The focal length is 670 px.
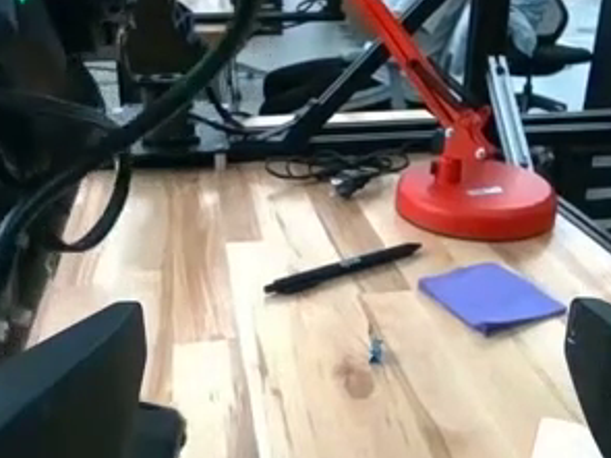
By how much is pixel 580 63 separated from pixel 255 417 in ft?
11.194

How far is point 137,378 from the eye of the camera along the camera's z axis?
102mm

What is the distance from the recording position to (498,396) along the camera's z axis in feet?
1.308

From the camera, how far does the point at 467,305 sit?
0.487m

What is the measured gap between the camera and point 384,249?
554 millimetres

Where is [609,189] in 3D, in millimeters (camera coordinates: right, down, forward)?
(398, -52, 874)

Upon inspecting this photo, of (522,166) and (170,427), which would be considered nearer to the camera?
(170,427)

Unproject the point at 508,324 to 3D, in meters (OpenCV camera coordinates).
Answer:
(0.141, 0.066, 0.466)

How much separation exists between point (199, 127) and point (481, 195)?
0.343 meters

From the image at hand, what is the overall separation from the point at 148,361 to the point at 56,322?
8.7cm

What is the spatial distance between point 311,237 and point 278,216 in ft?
0.181

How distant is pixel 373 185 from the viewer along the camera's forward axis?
70.8cm

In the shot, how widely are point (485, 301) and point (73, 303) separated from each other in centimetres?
30.0

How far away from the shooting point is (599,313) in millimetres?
99

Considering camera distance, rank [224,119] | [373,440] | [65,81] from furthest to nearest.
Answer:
[224,119]
[373,440]
[65,81]

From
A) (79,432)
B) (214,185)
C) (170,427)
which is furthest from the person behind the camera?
(214,185)

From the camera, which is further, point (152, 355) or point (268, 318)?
point (268, 318)

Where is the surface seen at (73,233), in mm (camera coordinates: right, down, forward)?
(-206, 4, 594)

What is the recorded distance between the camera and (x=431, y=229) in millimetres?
604

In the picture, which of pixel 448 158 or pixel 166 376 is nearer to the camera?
pixel 166 376

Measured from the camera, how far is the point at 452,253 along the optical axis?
566 millimetres

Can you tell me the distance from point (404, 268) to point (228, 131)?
323 millimetres

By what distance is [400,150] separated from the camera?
796mm
